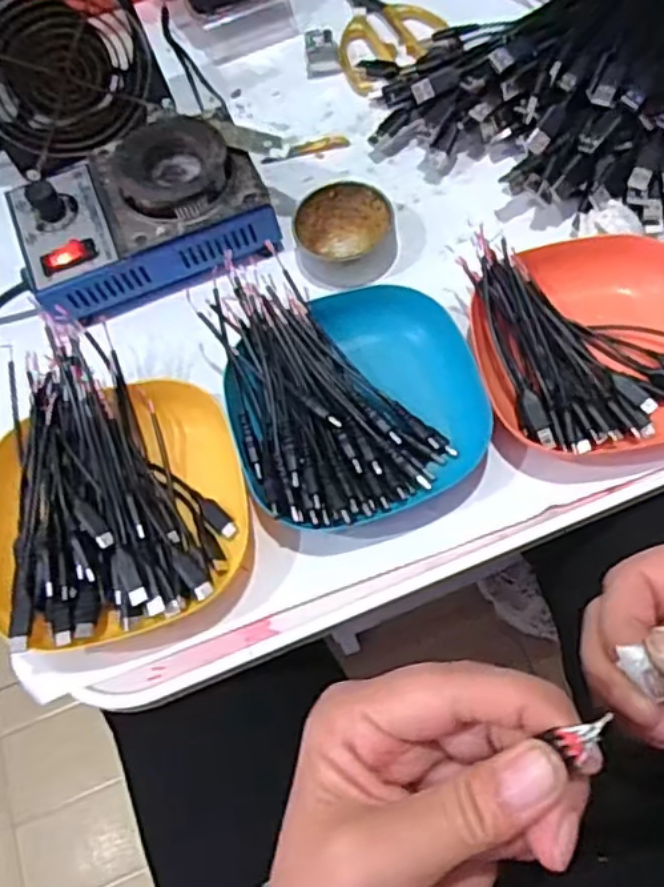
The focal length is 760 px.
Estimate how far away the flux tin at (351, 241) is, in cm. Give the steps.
Edge pixels: (344, 180), (344, 288)
Real size ≈ 7.0 cm
Apparent size = 288 − 180 = 108 px
Depth = focal length × real size / apparent size = 760 × 7.0 / 108 = 49.3 cm
